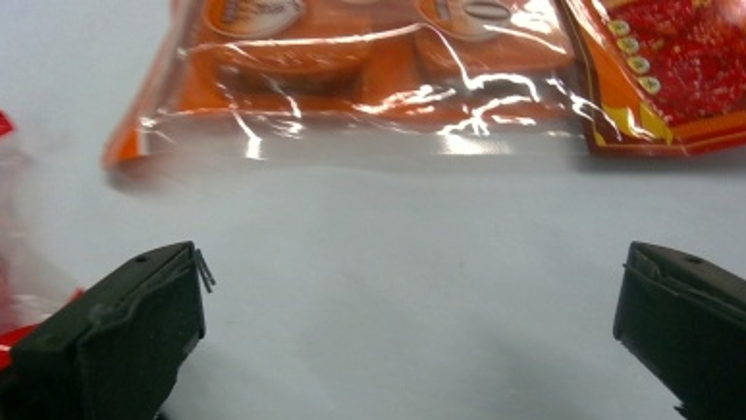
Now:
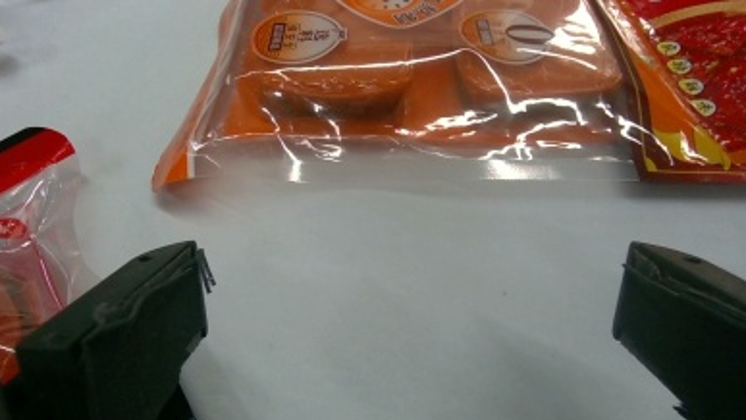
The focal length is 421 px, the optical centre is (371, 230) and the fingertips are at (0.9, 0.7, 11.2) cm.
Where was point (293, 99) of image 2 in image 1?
[249, 74]
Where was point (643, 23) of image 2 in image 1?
[596, 3]
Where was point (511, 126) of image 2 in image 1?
[469, 102]
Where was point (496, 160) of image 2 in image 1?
[453, 135]
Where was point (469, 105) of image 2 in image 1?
[427, 80]
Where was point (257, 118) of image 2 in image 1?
[212, 93]
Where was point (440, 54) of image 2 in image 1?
[397, 30]
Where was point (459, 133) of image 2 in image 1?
[417, 109]
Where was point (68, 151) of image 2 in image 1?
[7, 128]
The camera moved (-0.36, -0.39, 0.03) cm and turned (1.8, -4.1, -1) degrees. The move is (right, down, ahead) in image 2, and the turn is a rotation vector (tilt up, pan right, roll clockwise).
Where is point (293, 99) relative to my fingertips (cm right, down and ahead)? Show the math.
Same point in image 1: (249, 74)
Lens distortion: small
Corrected for the turn = (249, 74) rotated by (-1.8, 4.1, 1) degrees = (285, 90)
Shift in y = 90 - 99 = -9 px, too small to triangulate
Depth ~ 15.7 cm
Right of the camera = (x - centre x) * depth / focal length = (293 - 371) * 15.7 / 421 = -2.9 cm
Down from the camera = (y - centre y) * depth / focal length = (99 - 230) * 15.7 / 421 = -4.9 cm
From the fingertips = (right, down, depth) - fingertips = (-2.9, -4.9, 15.7) - (0.9, 0.7, 11.2) = (-3.8, -5.6, 4.5) cm
Would closing now pinch that exact spot? no
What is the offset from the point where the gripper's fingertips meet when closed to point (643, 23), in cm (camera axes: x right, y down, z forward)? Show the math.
Same point in image 1: (596, 3)
Lens distortion: small
Corrected for the turn = (596, 3) rotated by (-1.8, 4.1, 1) degrees = (636, 15)
Shift in y = 15 - 23 = -8 px, too small to triangulate
Depth ~ 18.1 cm
Right of the camera ~ 11.9 cm
Down from the camera ~ -9.0 cm
From the fingertips = (right, down, depth) - fingertips = (11.9, -9.0, 18.1) - (0.9, 0.7, 11.2) = (11.0, -9.7, 6.9) cm
Would closing now pinch that exact spot? no
